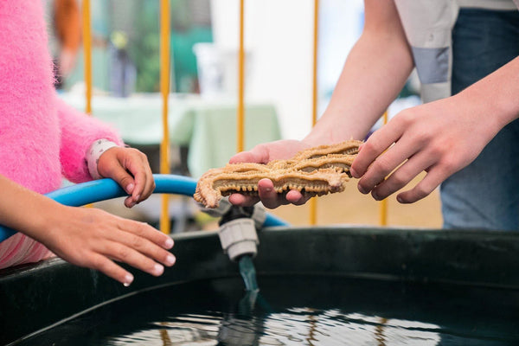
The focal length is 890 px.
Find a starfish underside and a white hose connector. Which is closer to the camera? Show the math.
Starfish underside: at (282, 175), depth ≈ 101.0 cm
White hose connector: at (239, 227), depth ≈ 121.1 cm
Comparison: 101.0 < 121.1
Closer to the camera: starfish underside
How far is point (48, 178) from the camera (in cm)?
109.7
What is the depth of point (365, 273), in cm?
128.5
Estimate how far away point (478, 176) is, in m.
1.35
